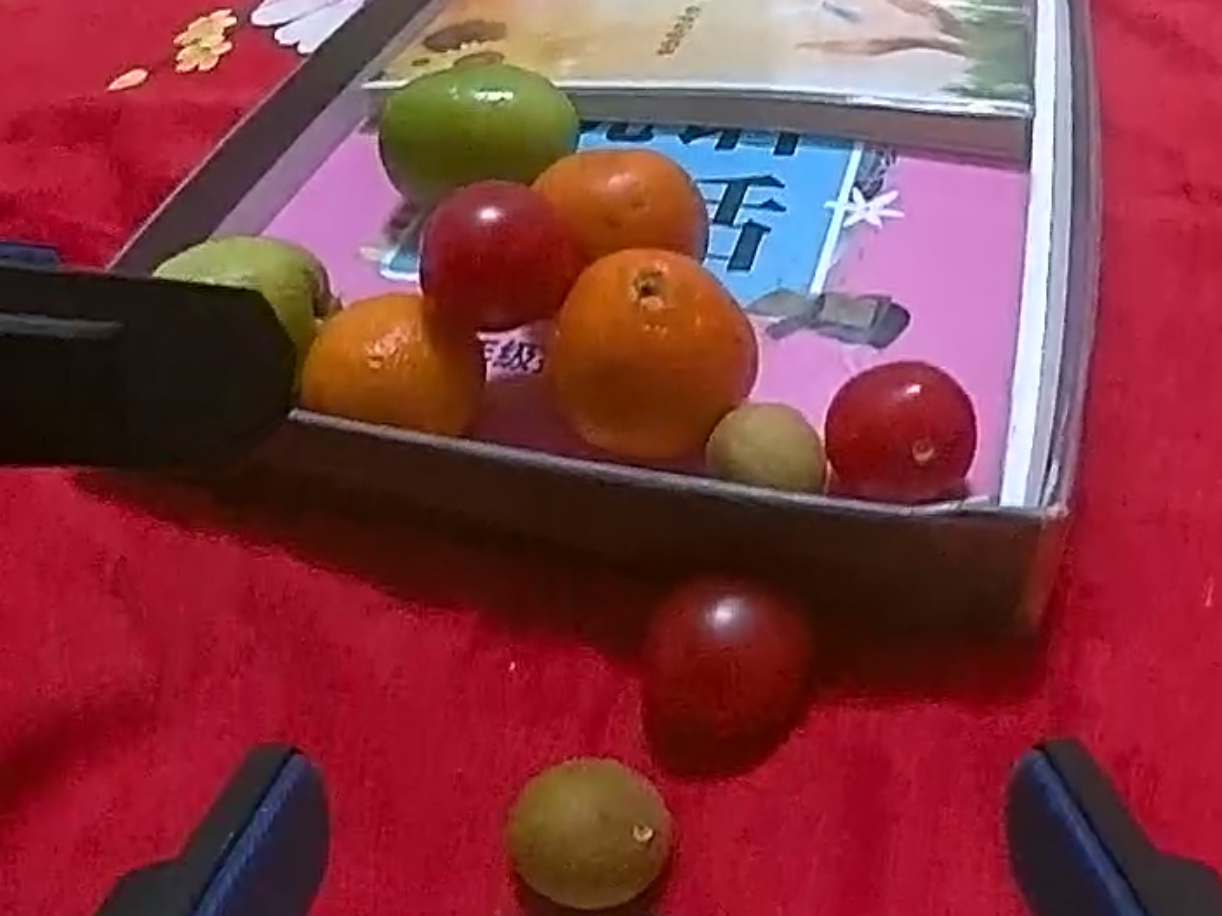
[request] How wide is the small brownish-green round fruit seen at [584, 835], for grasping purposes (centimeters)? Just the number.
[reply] 2.6
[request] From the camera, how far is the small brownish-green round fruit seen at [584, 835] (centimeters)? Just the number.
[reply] 16.0
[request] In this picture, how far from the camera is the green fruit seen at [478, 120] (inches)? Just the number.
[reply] 10.2
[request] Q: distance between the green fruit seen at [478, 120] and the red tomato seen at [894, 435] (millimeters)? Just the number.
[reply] 141
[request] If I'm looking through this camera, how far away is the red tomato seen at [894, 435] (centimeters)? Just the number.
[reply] 18.7
